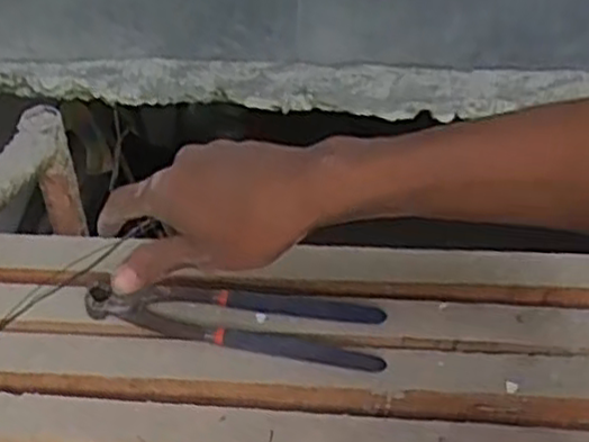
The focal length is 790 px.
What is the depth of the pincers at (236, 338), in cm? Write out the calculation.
Edges: (85, 307), (381, 357)
Physical size ≈ 22.7 cm
Apparent size = √((381 − 85)² + (357 − 307)²) = 300 px
Depth = focal length × physical size / apparent size = 790 × 22.7 / 300 = 59.8 cm
